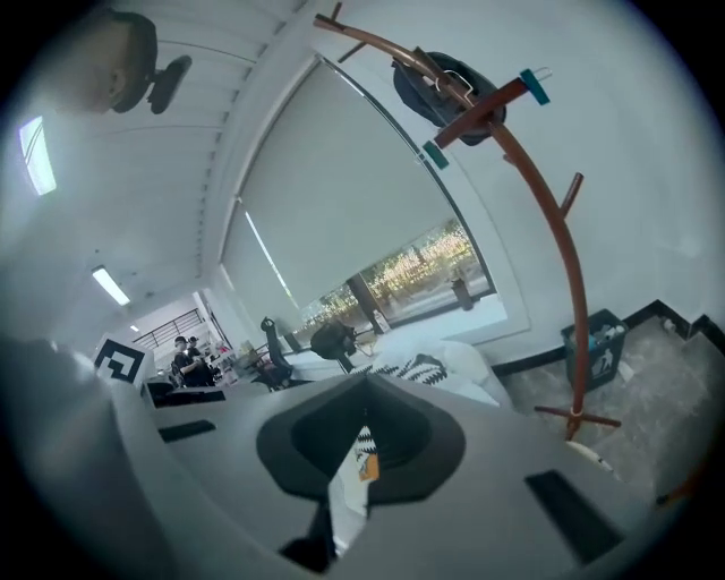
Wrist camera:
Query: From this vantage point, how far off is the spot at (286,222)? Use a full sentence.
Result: The z-distance from the camera to the spot at (286,222) is 4.6 feet.
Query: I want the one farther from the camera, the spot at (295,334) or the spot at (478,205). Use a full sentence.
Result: Between the spot at (295,334) and the spot at (478,205), the object deeper in the scene is the spot at (295,334).
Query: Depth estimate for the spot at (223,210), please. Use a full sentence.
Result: From where the picture was taken, the spot at (223,210) is about 5.5 feet away.
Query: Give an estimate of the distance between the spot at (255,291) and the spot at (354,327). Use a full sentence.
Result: The spot at (255,291) and the spot at (354,327) are 5.2 feet apart.
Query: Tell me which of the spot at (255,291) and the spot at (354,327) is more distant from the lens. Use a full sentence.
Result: Of the spot at (255,291) and the spot at (354,327), the one sitting further away is the spot at (255,291).
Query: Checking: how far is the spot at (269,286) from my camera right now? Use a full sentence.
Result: From the viewpoint of this photo, the spot at (269,286) is 6.2 feet away.
